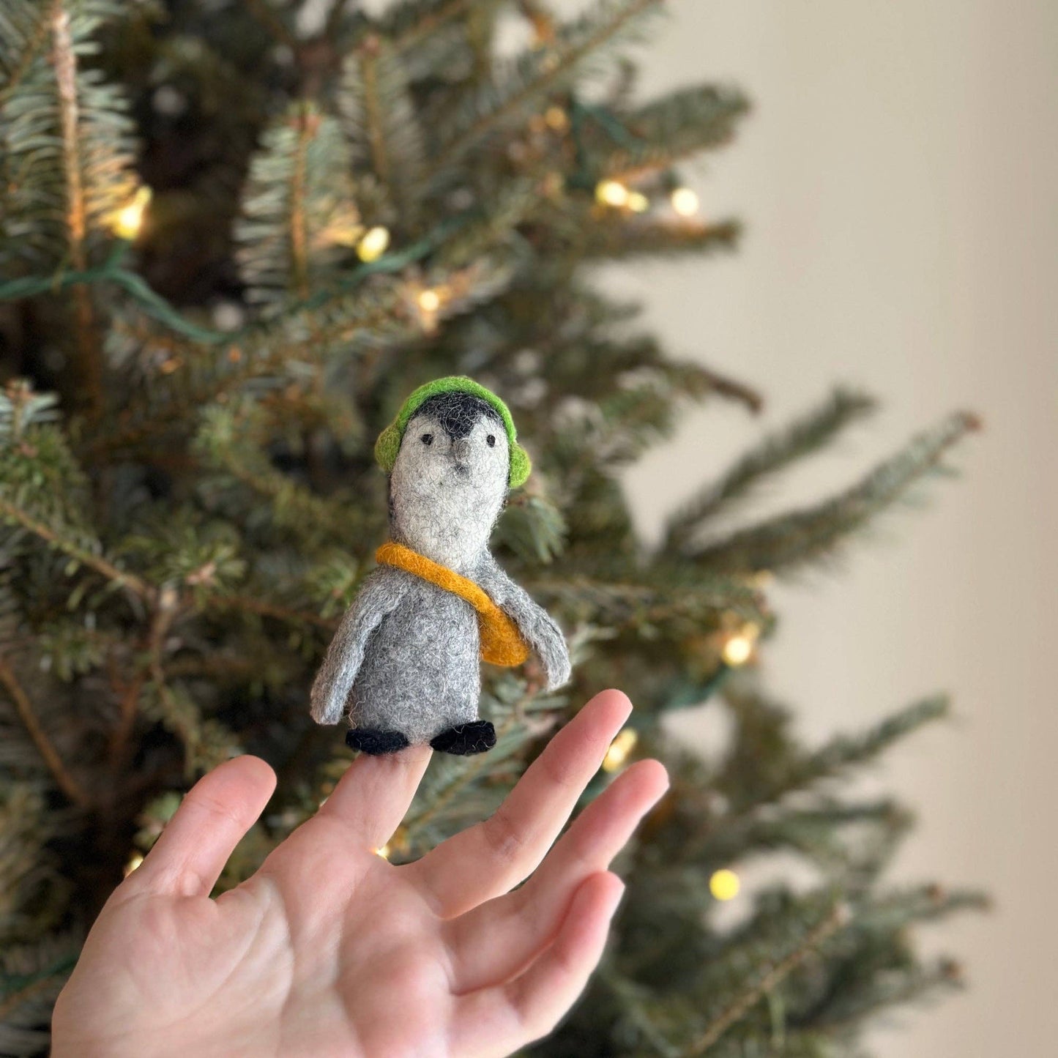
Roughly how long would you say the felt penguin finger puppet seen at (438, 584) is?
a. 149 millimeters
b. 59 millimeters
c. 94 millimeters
c
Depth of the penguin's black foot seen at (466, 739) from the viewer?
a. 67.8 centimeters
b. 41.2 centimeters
b
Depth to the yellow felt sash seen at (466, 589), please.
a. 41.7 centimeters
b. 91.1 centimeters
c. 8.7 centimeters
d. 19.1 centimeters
a
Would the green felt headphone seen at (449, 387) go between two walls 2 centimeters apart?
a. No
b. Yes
a
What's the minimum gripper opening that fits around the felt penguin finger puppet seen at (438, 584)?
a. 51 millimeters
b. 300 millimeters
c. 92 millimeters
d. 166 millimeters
a
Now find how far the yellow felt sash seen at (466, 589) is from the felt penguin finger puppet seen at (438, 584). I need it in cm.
0.8 centimeters
